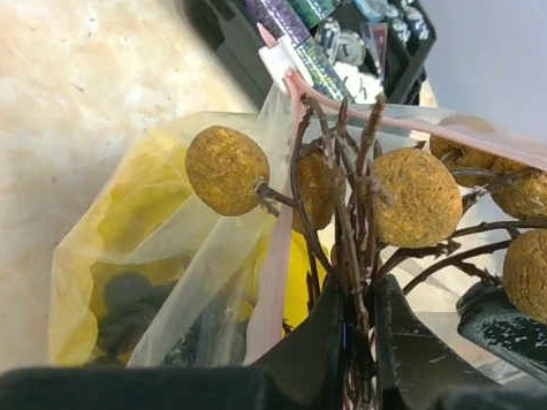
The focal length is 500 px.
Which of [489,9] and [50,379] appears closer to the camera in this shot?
[50,379]

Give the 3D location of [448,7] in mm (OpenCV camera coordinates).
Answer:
(270, -307, 743)

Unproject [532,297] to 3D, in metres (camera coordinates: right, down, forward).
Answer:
(0.062, 0.022, 0.109)

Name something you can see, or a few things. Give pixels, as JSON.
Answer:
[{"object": "zip-top bag", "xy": [115, 257]}]

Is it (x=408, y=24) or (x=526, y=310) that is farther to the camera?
(x=408, y=24)

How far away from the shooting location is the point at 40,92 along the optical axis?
0.340 meters

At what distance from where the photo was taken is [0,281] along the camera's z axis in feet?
0.967

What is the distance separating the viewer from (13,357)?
0.288 metres

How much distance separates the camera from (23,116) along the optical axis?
32.9 cm

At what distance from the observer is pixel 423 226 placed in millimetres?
111

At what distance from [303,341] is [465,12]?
2.505 ft

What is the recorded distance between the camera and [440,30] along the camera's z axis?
761mm

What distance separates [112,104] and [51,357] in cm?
17.1

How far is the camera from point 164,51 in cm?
41.3

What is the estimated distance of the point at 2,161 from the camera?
31.5 centimetres

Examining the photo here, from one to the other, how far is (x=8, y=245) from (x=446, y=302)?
452 millimetres

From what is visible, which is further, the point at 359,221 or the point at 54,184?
the point at 54,184

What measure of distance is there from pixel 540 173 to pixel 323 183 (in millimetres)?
55
